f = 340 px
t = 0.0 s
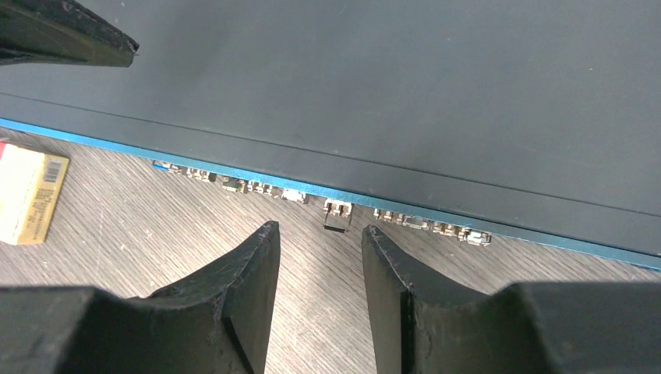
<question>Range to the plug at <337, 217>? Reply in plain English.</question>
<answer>17.3 centimetres.</answer>
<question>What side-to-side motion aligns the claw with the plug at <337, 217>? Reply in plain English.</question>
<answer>It's 0.9 centimetres to the right.</answer>
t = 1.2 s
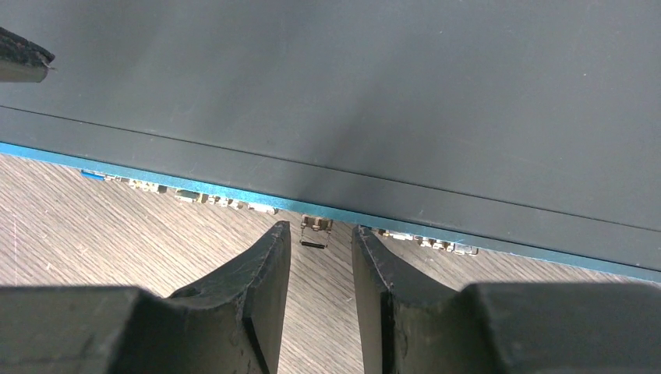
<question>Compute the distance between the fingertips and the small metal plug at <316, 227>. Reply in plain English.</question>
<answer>Distance is 0.4 centimetres.</answer>
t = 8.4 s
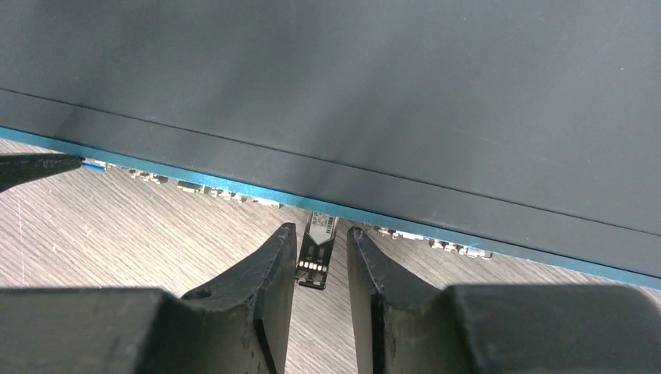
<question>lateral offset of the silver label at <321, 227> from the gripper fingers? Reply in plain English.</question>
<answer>0.1 centimetres to the right.</answer>
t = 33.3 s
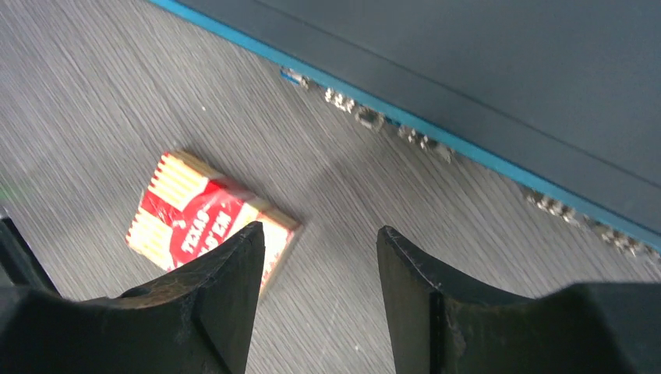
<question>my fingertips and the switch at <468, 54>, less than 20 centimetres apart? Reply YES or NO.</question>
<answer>YES</answer>
